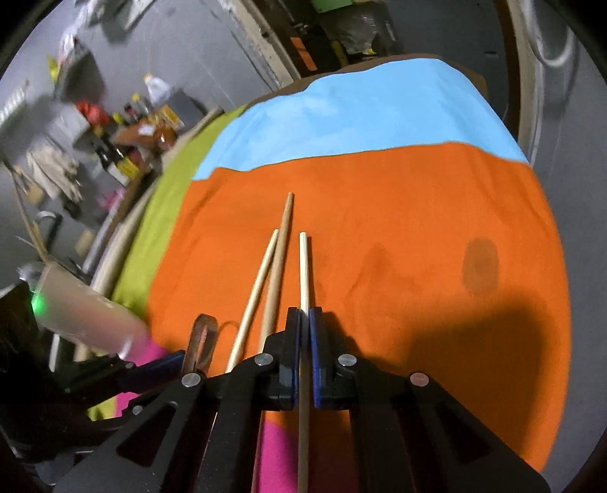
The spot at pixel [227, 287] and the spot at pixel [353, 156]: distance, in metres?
0.136m
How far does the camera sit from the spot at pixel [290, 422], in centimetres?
9.6cm
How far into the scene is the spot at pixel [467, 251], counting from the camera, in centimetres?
9.7cm
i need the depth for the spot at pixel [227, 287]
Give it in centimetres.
16.4cm
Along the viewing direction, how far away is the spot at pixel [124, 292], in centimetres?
27.0cm
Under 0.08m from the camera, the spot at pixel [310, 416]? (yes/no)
No
